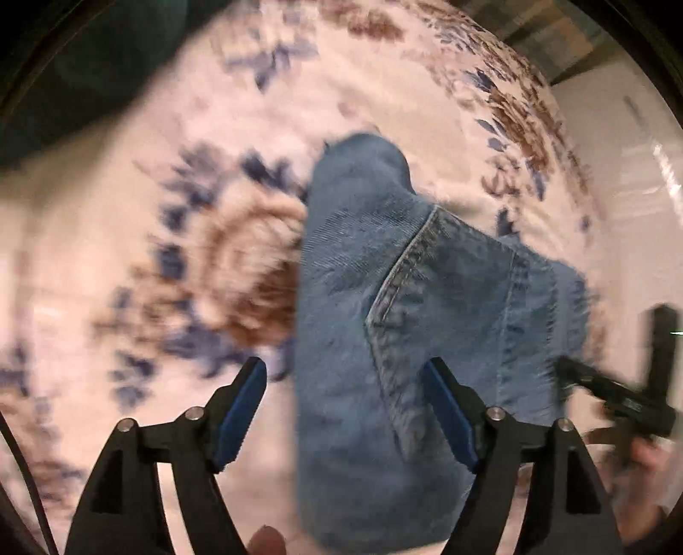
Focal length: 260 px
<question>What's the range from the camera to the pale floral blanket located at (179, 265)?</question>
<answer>145 millimeters.</answer>
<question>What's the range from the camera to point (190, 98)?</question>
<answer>154 millimeters.</answer>
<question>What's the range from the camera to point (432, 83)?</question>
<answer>230 millimeters.</answer>
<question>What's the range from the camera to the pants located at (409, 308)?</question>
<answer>116 millimeters.</answer>
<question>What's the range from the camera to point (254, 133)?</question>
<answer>168 millimeters.</answer>
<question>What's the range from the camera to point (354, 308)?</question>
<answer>110 millimeters.</answer>
